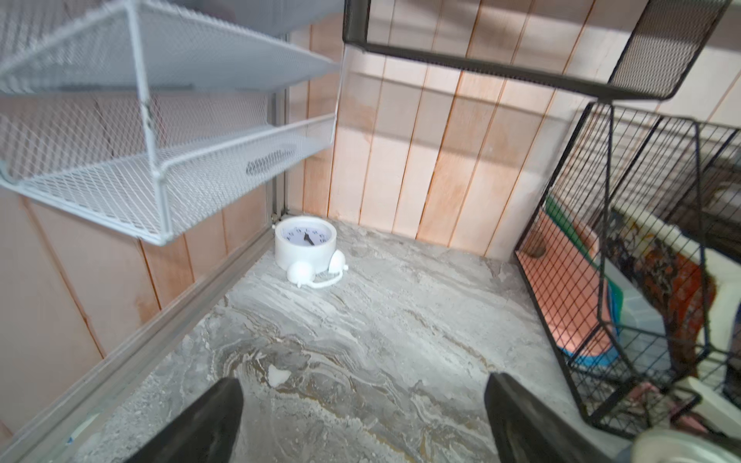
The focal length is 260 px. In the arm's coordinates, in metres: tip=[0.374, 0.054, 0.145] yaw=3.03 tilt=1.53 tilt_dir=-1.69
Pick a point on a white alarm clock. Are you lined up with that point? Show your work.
White alarm clock: pixel (307, 254)
Where the gripper would land, going straight down: below the picture
Gap right in the picture ≈ -0.060 m
Gap up in the picture ≈ 0.228 m
Picture right, in the arm's axes = (cos(yaw), sin(yaw)) = (cos(3.03), sin(3.03)) = (-0.994, 0.111)
Picture up, in the arm's axes = (-sin(yaw), cos(yaw)) = (-0.111, -0.994)
Move = gap right × picture right + gap up × picture up = -0.060 × (-0.994, 0.111) + 0.228 × (-0.111, -0.994) = (0.034, -0.233) m
Target = tip + move = (0.374, 0.054) + (0.034, -0.233) = (0.408, -0.179) m
Length of the move = √(0.034² + (-0.233)²) = 0.235 m
Lined up (within 0.02 m)? 0.235 ≥ 0.02, so no
